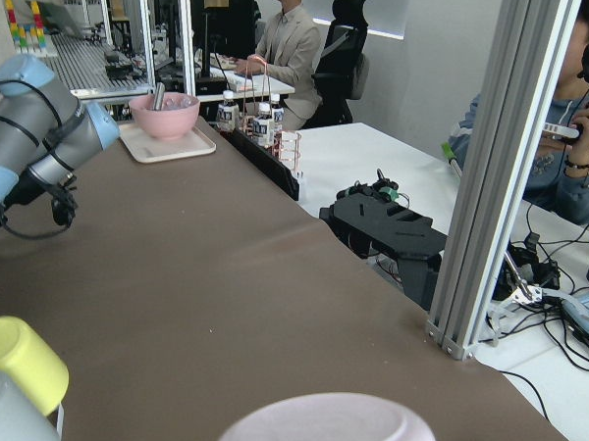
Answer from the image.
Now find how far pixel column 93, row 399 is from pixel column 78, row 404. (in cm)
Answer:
Best guess: 1.7 centimeters.
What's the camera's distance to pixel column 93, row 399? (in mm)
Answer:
Estimated at 528 millimeters.
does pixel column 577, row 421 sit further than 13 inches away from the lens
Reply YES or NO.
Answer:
YES
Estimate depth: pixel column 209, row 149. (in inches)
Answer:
About 49.0 inches.
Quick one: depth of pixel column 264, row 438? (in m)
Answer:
Somewhere near 0.139 meters.
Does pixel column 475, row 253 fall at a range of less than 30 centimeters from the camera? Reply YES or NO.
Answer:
NO
